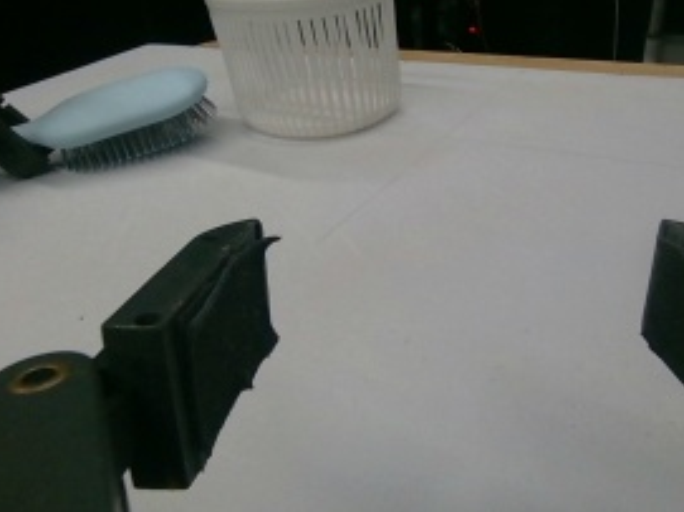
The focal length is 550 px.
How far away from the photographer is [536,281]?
22.0 cm

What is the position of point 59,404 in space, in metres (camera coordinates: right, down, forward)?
(-0.030, 0.016, 0.063)

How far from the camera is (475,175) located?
0.30 meters

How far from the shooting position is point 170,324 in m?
0.07

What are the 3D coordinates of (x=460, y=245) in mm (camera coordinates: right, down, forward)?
(55, -5, 250)

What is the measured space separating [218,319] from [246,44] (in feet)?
1.04

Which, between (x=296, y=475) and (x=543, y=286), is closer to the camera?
(x=296, y=475)

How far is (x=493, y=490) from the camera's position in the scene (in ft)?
0.50

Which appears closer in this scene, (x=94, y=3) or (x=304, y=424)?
(x=304, y=424)

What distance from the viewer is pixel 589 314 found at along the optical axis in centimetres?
19.8

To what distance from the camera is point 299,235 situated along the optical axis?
0.924 ft

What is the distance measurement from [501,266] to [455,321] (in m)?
0.04

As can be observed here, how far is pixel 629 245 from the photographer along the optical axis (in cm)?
22.7

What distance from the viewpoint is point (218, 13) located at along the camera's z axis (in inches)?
14.27

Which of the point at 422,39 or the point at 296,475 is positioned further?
the point at 422,39

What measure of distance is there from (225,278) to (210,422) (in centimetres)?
2.0

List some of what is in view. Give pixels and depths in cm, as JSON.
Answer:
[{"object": "basket", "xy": [309, 44], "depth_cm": 34.0}, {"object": "brush", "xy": [119, 114], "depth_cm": 37.5}]

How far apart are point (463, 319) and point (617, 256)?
3.01 inches
